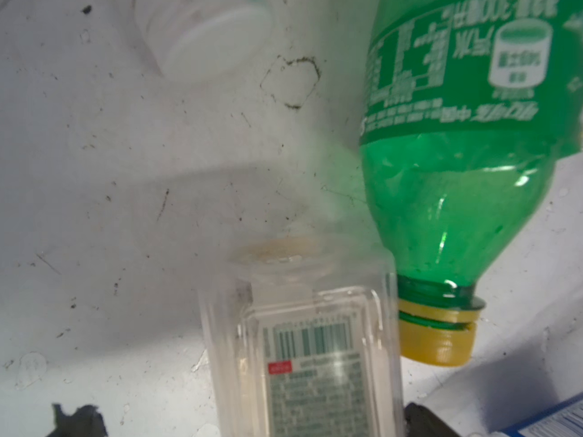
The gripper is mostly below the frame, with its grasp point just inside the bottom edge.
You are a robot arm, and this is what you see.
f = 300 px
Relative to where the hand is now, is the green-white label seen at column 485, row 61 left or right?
Right.
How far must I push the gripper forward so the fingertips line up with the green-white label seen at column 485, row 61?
2 cm from the fingertips.
